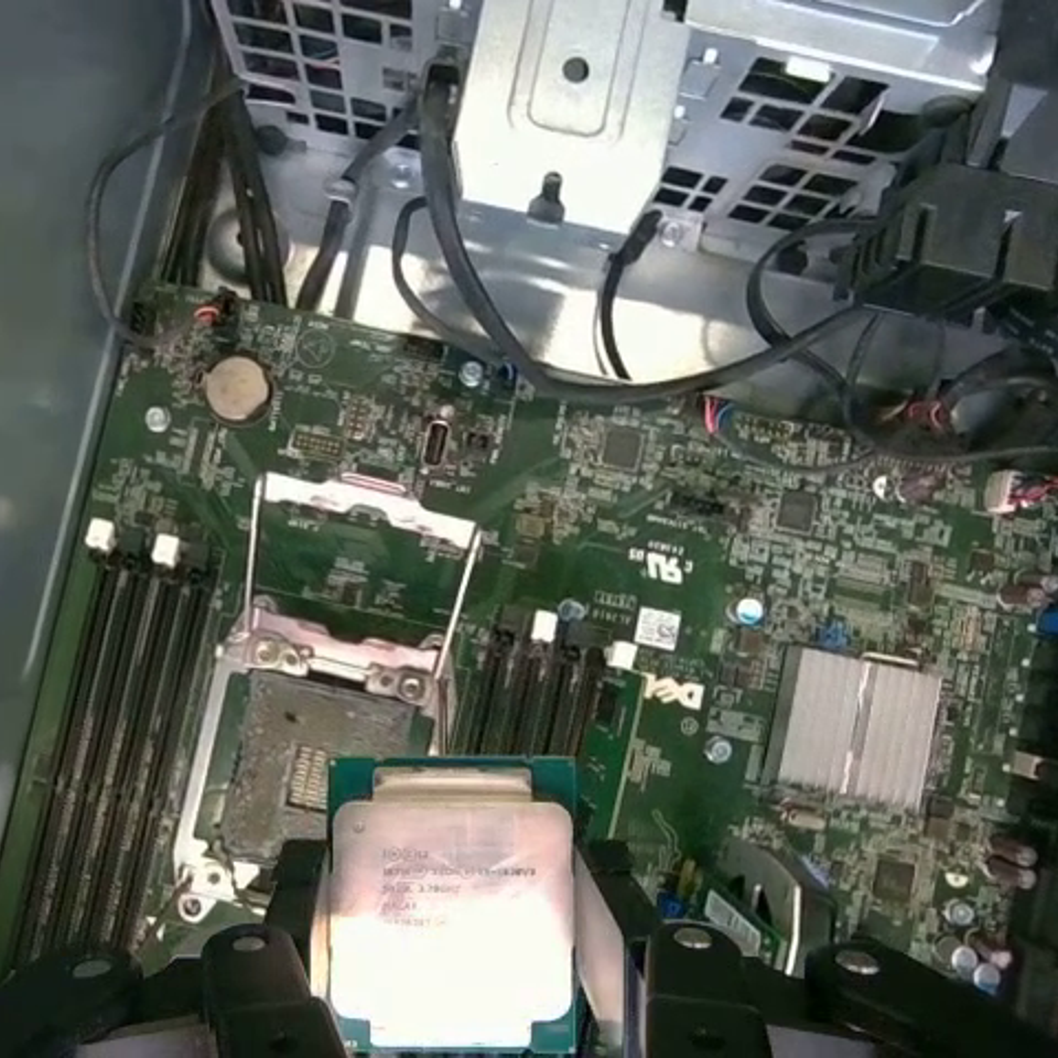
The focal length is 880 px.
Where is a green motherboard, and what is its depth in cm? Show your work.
Position in the image: (653, 611)
Edge pixels: (57, 630), (1003, 819)
Apparent span = √((1003 - 57)² + (819 - 630)²) = 965 px
Physical span ≈ 30.1 cm
Depth = focal length × physical span / apparent span = 880 × 30.1 / 965 = 27.4 cm
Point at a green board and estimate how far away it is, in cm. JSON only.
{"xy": [618, 512], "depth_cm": 27.6}
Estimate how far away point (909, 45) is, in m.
0.203
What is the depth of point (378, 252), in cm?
29.7
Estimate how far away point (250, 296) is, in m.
0.296
